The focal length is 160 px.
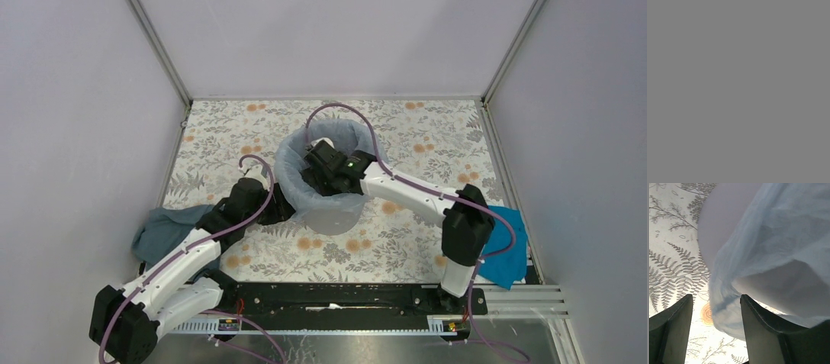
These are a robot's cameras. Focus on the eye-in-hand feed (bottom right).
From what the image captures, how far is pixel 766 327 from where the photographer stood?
0.244 feet

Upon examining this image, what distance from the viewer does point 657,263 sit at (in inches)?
8.11

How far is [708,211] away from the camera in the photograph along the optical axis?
241mm

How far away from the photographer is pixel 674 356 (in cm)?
8.4

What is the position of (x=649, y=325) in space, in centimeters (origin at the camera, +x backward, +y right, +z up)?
(-7.1, -4.2, -2.5)

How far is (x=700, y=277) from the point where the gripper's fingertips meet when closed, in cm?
10.5

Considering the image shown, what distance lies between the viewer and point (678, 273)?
0.224 metres

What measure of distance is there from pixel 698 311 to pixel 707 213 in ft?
0.496

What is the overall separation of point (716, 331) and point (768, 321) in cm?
20.3

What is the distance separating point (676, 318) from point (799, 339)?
0.216ft

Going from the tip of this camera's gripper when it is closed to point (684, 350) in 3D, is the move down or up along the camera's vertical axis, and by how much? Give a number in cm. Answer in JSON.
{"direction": "down", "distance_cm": 3.4}

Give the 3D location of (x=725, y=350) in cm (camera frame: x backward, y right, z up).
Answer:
(-28.3, -2.5, -13.6)

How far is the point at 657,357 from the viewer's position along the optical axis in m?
0.061

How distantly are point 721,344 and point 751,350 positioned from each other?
0.188 meters

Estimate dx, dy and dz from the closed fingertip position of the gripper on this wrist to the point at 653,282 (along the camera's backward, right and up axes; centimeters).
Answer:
(-5.7, -9.5, 0.8)

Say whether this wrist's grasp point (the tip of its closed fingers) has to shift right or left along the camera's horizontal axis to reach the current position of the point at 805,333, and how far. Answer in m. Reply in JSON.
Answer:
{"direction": "right", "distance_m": 0.038}

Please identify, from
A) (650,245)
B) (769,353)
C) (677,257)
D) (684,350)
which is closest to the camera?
(769,353)

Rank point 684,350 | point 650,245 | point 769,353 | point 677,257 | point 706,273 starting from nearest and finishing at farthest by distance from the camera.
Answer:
1. point 769,353
2. point 684,350
3. point 650,245
4. point 677,257
5. point 706,273

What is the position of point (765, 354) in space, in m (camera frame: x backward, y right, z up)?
(-0.075, 0.012, -0.037)

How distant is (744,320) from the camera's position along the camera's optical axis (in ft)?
0.440

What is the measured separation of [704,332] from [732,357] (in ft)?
0.268

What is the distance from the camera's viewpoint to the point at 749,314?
0.110 m

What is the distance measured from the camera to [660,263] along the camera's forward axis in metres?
0.208

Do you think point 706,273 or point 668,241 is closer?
point 668,241

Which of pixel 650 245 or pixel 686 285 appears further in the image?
pixel 686 285

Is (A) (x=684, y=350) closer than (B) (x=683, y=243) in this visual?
Yes
